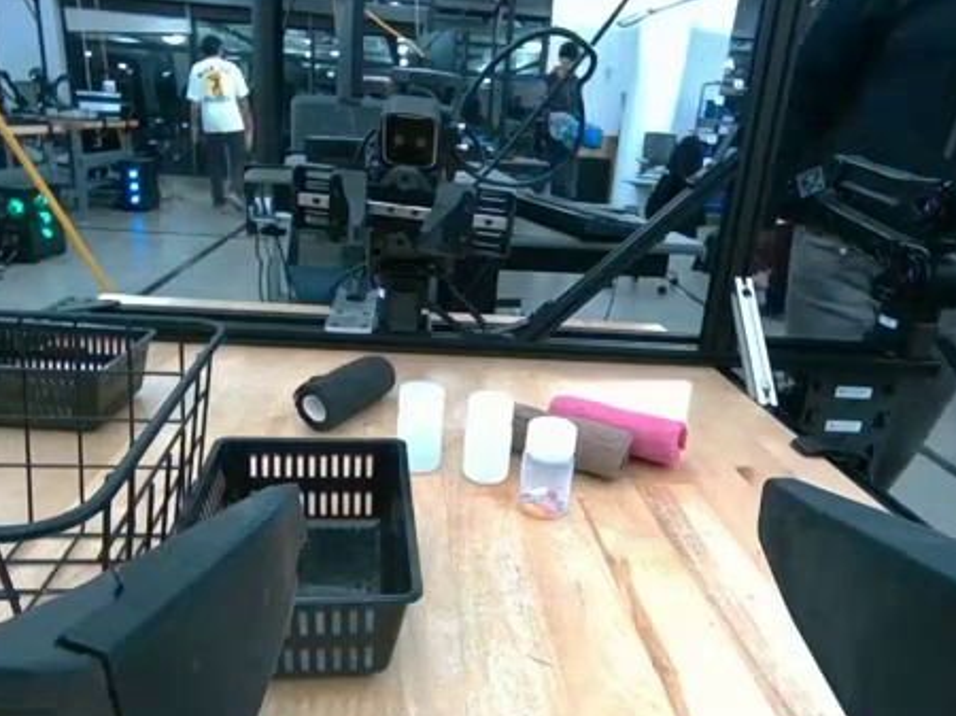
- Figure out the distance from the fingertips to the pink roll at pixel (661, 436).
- ~44.1 cm
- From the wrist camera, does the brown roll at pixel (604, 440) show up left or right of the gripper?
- Right
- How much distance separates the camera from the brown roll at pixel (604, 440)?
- ~50.9 cm
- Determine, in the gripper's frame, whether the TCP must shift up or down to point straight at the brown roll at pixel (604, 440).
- Down
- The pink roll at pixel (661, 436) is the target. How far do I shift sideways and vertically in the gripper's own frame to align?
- 13.5 cm right and 16.3 cm down
